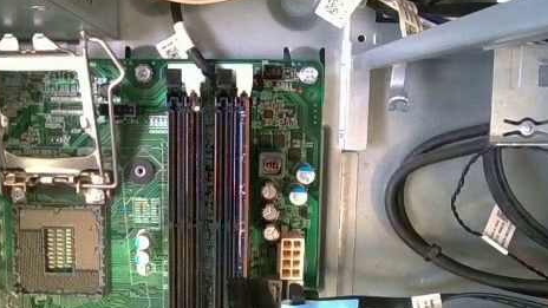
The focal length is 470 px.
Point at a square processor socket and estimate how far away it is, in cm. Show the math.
Pixel: (62, 238)
Edges: (60, 207), (60, 293)
Size in the image = 293 - 207 = 86 px
True size: about 4.1 cm
Distance = focal length * true size / size in the image = 470 * 4.1 / 86 = 22.4 cm
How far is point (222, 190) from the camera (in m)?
0.204
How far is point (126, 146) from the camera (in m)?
0.209
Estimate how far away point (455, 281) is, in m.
0.222
